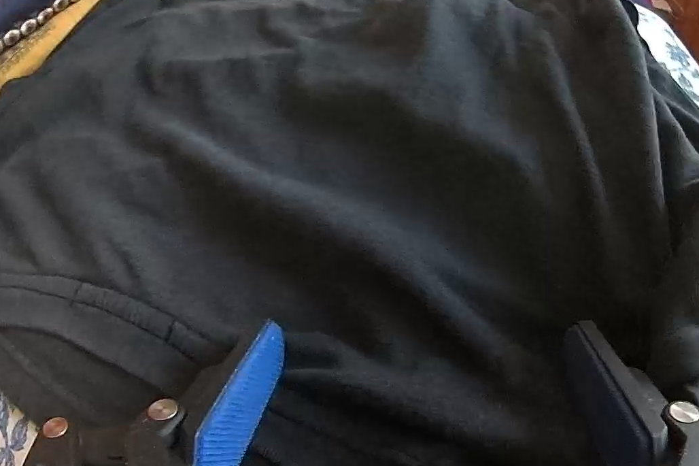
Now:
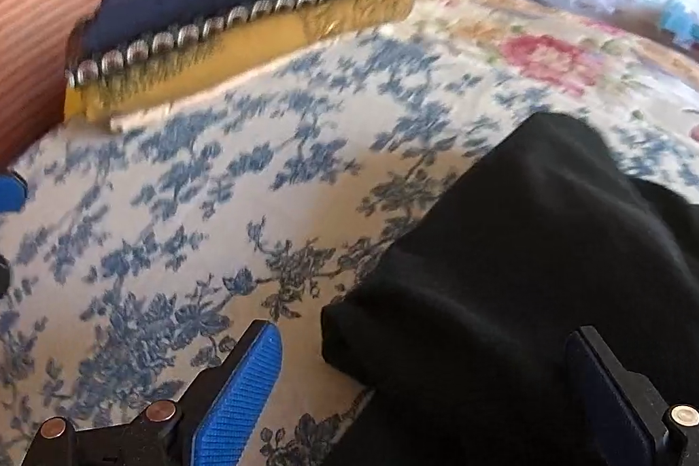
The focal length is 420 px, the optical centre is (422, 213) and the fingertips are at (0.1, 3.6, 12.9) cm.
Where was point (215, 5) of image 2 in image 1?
out of view
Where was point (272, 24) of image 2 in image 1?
[87, 0]
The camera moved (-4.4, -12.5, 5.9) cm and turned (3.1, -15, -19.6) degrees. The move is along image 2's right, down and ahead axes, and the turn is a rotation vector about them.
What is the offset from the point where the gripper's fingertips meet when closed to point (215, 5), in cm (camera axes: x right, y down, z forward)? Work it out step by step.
Same point in image 1: out of view, so can't triangulate
Depth by eye: about 24.3 cm
Right of the camera: about -14.6 cm
Down from the camera: about -14.7 cm
Offset = (right, down, depth) - fingertips = (-14.6, -14.7, 24.3) - (0.1, 3.6, 12.9) = (-14.7, -18.3, 11.4) cm
If I closed now, would that point be between the fingertips? no
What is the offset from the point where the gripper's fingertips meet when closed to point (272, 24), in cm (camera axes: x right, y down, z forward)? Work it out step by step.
Same point in image 1: (87, 0)
Lens distortion: too large to triangulate
Depth by eye: about 27.8 cm
Right of the camera: about -11.3 cm
Down from the camera: about -14.3 cm
Offset = (right, down, depth) - fingertips = (-11.3, -14.3, 27.8) - (0.1, 3.6, 12.9) = (-11.4, -17.9, 14.9) cm
If I closed now, would that point be between the fingertips? no
